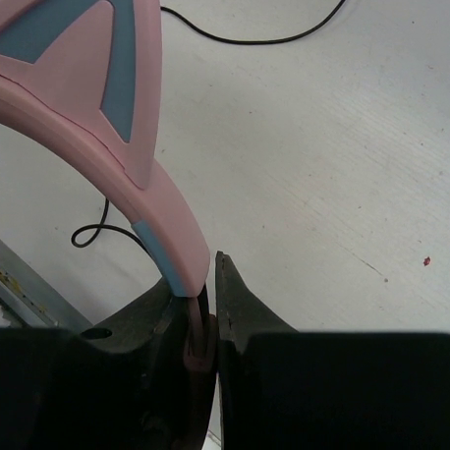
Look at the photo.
1. Which vertical line of a 3x3 composition grid lies closer to the cat ear at 78,41: right or left?
Left.
2. If the arm reached for the image centre instead of the cat ear at 78,41, which way would it need to shift to reach the cat ear at 78,41, left or right?
Left.
3. Would a gripper nudging the pink cat-ear headband at 58,62 straight to the image's vertical midline push it left or right?
Right.
